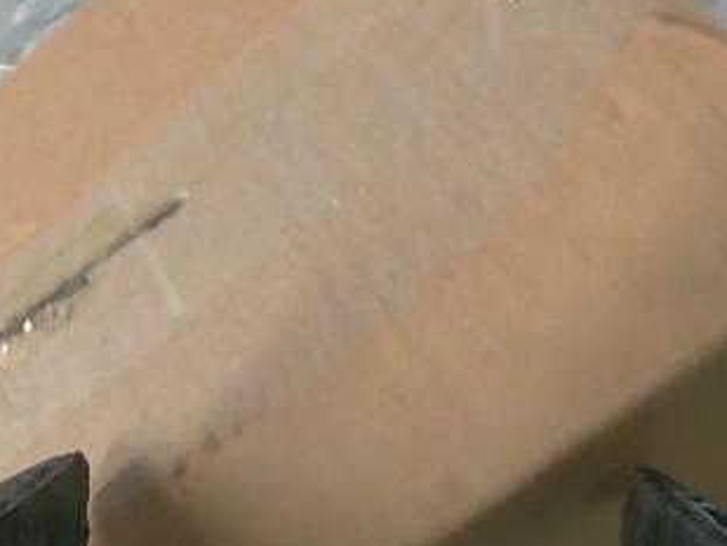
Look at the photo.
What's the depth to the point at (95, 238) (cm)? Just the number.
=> 18.5
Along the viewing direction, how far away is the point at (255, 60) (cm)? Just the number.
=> 18.7
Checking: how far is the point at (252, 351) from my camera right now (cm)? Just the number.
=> 15.6
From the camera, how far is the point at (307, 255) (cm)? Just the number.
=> 16.0
